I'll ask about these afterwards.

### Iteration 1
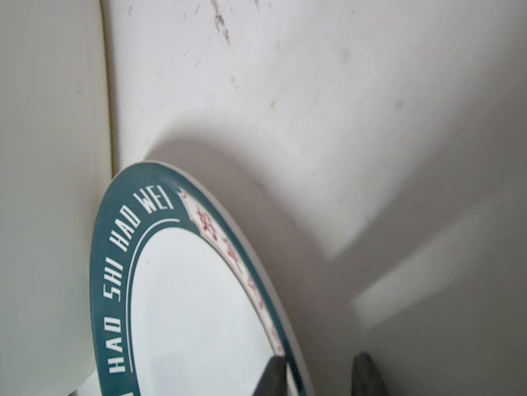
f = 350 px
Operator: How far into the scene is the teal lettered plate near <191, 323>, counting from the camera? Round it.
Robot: Depth: 16 cm.
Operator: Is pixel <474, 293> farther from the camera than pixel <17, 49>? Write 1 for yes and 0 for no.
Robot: 0
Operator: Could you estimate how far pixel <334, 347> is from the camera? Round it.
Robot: Its depth is about 10 cm.
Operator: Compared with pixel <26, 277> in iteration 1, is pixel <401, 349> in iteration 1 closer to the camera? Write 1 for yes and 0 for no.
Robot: 1
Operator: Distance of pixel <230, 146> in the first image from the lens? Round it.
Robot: Pixel <230, 146> in the first image sits about 13 cm away.

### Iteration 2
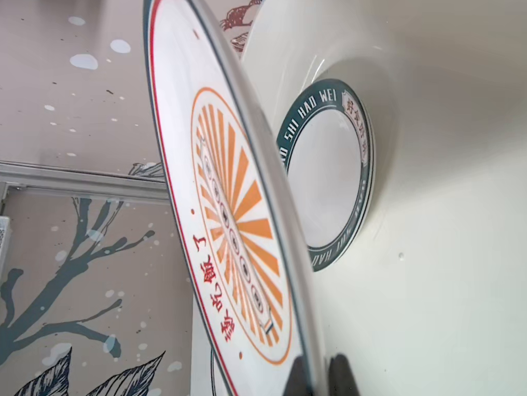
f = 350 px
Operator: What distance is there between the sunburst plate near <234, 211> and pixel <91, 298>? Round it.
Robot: Approximately 71 cm.
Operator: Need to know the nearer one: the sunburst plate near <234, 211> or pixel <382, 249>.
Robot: Pretty sure it's the sunburst plate near <234, 211>.
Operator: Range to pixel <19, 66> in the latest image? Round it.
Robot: That's 51 cm.
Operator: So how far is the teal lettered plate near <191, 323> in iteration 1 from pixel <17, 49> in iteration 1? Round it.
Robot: 14 cm

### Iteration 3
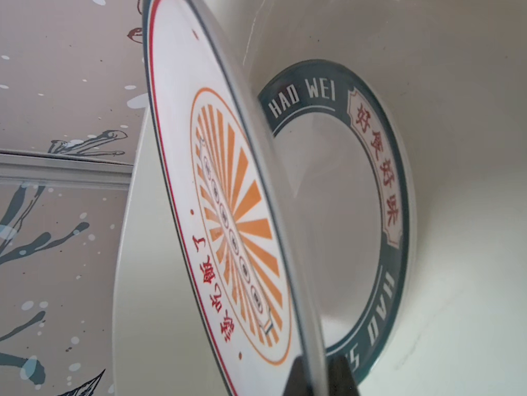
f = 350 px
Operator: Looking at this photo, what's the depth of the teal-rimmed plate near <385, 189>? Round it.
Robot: Roughly 16 cm from the viewpoint.
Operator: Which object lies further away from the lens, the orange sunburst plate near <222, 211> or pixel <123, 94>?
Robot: Pixel <123, 94> is deeper.
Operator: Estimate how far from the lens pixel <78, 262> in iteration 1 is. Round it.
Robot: It's about 21 cm away.

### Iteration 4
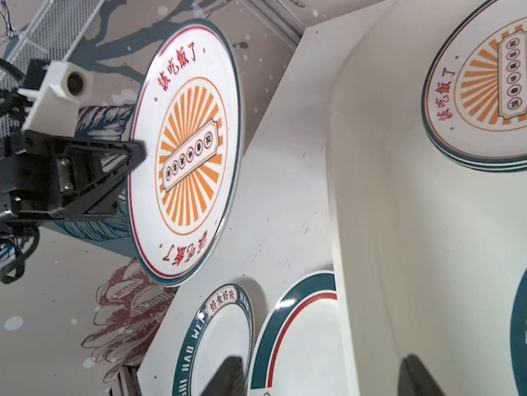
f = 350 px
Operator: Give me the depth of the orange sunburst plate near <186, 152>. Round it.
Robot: Maybe 29 cm.

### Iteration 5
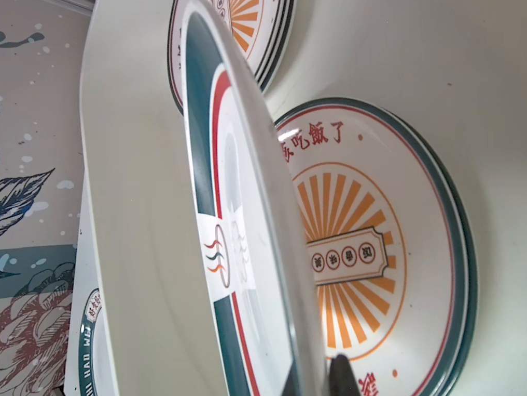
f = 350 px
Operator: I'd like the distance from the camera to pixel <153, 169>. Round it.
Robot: Close to 38 cm.
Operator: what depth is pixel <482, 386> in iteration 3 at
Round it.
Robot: About 13 cm from the camera.
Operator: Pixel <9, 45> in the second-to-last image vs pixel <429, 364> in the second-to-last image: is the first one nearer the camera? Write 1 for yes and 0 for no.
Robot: 0
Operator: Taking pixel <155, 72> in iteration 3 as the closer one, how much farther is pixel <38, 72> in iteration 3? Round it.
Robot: My estimate is 24 cm.
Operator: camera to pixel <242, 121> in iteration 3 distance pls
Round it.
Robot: 8 cm, roughly.
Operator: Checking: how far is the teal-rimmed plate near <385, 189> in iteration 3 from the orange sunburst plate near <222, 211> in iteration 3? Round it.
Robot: Looks like 8 cm.
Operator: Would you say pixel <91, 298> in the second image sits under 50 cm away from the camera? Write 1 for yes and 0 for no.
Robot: 0
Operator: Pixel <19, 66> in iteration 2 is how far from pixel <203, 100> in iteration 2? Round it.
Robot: They're about 48 cm apart.
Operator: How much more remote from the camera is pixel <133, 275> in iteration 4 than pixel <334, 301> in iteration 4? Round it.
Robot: 37 cm behind.
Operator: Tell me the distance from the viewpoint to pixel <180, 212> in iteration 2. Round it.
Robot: Estimated at 23 cm.
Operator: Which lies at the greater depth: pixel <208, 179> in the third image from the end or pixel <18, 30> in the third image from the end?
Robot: Pixel <18, 30> in the third image from the end, by depth.
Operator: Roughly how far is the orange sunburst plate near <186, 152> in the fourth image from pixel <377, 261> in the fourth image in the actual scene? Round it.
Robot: About 17 cm, straight-line.
